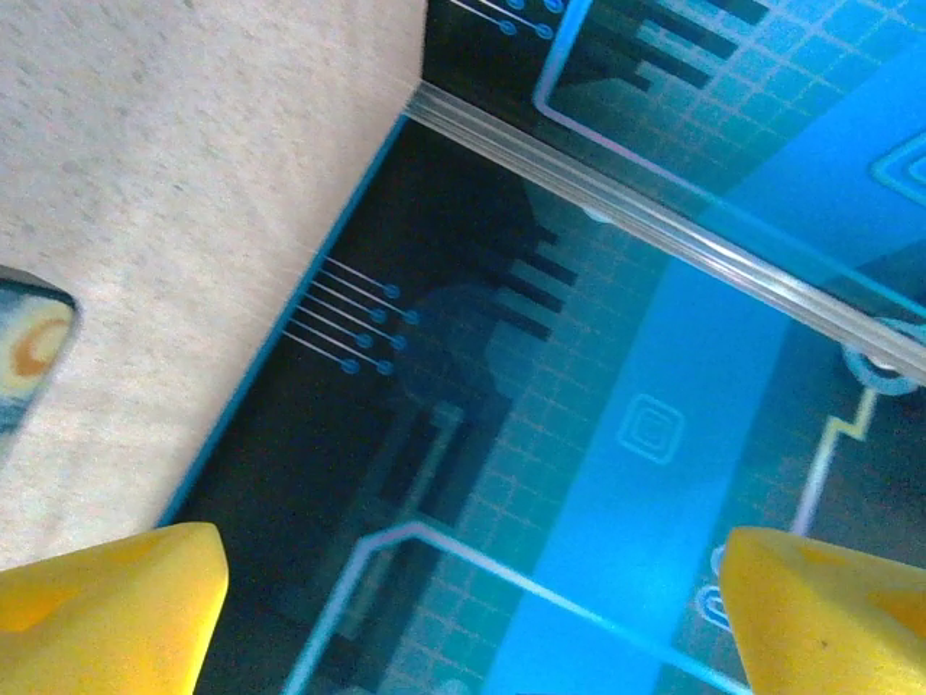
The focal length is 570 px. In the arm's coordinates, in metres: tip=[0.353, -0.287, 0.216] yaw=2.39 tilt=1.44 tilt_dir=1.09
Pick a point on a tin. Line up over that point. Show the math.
Tin: at (26, 348)
Going straight down, the gripper lands: left of the picture
Offset right in the picture: about -0.037 m, ignoring height (the point only appears right of the landing spot because of the viewpoint)
Offset up in the picture: about -0.070 m
Picture right, in the arm's axes = (cos(yaw), sin(yaw)) = (cos(2.39), sin(2.39)) = (-0.731, 0.683)
Picture up, in the arm's axes = (-sin(yaw), cos(yaw)) = (-0.683, -0.731)
Move = offset right * picture right + offset up * picture up = -0.037 * (-0.731, 0.683) + (-0.070) * (-0.683, -0.731) = (0.075, 0.026) m
Target = tip + move = (0.353, -0.287) + (0.075, 0.026) = (0.428, -0.261) m
Length of the move = sqrt(0.075^2 + 0.026^2) = 0.079 m
Lined up already (within 0.02 m)? 0.079 >= 0.02, so no
